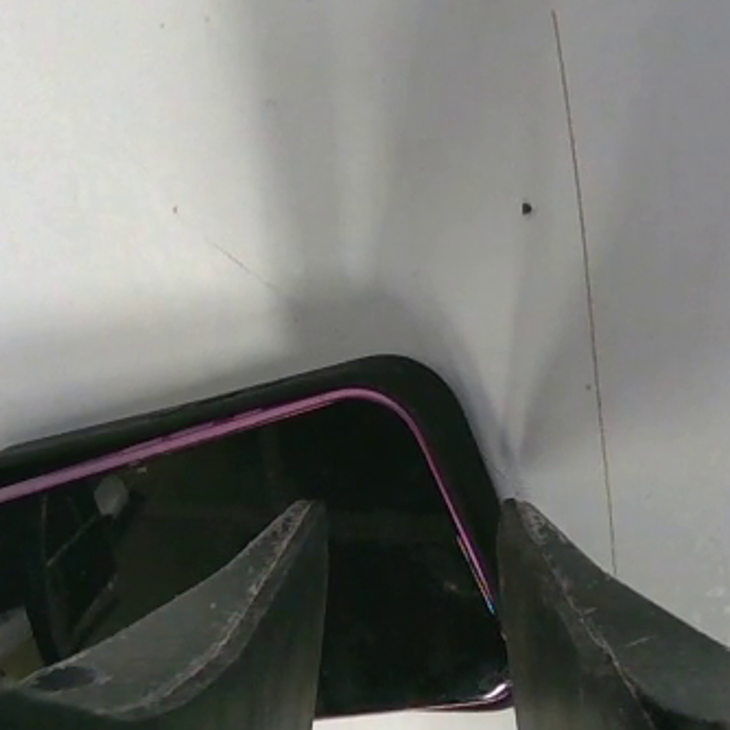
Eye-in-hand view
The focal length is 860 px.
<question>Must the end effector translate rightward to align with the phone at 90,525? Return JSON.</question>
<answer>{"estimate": false}</answer>
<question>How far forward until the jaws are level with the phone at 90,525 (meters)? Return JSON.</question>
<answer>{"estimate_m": 0.027}</answer>
